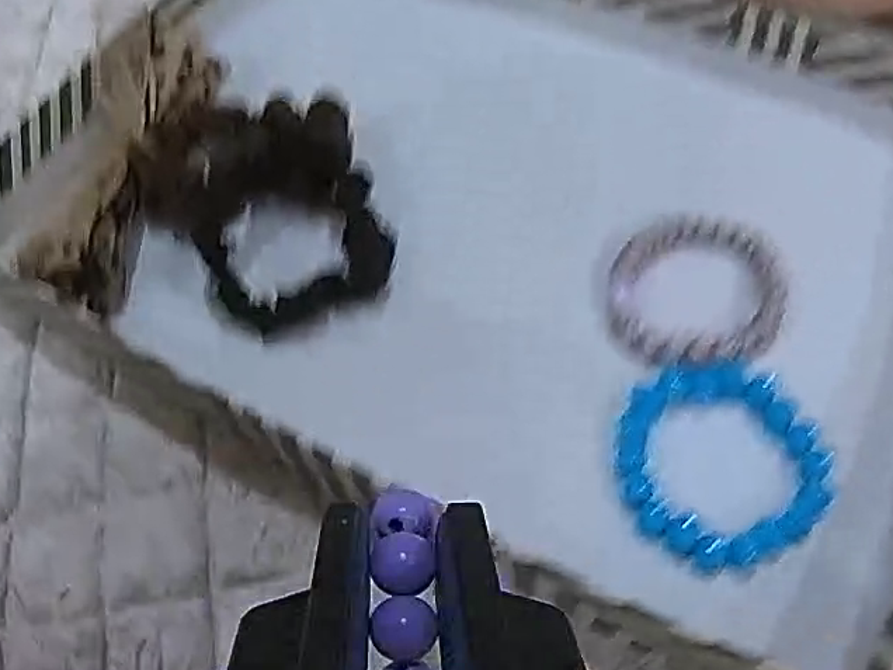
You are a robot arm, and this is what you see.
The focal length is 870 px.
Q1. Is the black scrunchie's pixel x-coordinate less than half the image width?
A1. Yes

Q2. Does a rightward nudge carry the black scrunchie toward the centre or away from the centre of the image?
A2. Toward the centre

